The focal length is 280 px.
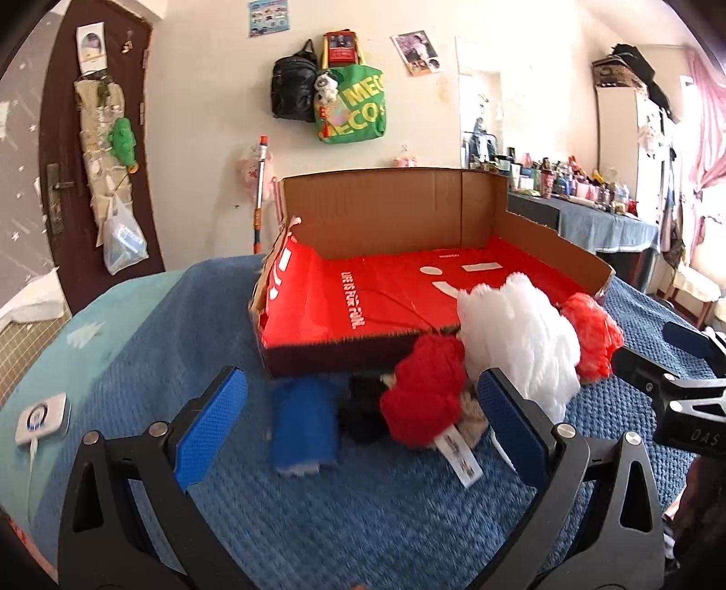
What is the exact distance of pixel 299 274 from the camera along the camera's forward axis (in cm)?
33.2

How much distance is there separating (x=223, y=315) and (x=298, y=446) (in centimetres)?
20.5

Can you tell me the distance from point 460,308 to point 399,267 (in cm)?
22.0

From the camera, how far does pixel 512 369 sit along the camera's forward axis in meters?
0.117

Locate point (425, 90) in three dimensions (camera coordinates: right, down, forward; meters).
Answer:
(0.340, -1.043, 1.170)

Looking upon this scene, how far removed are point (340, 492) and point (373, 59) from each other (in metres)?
1.589

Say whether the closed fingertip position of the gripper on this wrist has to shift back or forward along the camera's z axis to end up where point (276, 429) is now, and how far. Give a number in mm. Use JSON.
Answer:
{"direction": "forward", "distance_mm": 25}

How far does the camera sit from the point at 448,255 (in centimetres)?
43.2

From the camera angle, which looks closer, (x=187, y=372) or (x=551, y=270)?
(x=187, y=372)

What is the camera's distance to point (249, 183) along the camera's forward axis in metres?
1.191

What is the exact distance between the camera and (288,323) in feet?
0.788

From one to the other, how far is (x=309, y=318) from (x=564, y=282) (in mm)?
312

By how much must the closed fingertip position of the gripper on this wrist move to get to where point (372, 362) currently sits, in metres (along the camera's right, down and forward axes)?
(0.010, 0.021, 0.080)

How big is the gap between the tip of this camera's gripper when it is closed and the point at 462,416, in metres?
0.076

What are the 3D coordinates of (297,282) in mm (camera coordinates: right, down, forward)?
(-71, -9, 313)

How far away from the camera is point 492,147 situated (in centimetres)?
134.4

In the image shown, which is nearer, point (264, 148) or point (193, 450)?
point (193, 450)

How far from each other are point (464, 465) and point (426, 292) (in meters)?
0.223

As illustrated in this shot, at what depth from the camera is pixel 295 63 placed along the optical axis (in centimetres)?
86.0

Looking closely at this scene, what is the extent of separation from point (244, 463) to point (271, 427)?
3.3cm

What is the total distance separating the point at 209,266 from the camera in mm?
439

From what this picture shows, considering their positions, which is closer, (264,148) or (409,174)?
(409,174)

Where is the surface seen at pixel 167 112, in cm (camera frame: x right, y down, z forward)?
(-102.6, -94.1, 99.8)

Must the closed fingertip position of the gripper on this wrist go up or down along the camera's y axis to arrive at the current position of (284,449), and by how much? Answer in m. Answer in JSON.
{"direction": "down", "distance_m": 0.059}

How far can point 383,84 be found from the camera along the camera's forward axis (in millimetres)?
1134

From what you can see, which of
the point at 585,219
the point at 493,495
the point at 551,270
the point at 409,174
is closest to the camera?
the point at 493,495

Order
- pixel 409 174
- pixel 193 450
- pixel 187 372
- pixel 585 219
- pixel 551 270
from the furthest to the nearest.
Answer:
1. pixel 585 219
2. pixel 409 174
3. pixel 551 270
4. pixel 187 372
5. pixel 193 450
